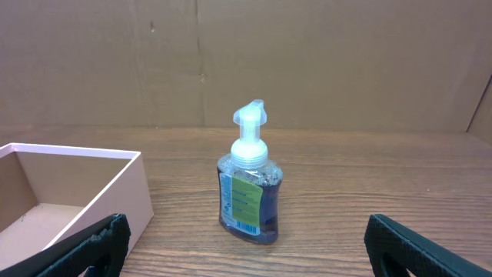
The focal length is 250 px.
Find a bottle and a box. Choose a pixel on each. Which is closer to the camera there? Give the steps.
Bottle: at (250, 174), depth: about 27.6 cm
Box: at (69, 185), depth: about 34.8 cm
Depths: 27.6 < 34.8
Closer to the camera: bottle
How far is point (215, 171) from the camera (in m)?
0.460
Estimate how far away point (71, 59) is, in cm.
57.1
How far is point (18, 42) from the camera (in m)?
0.557
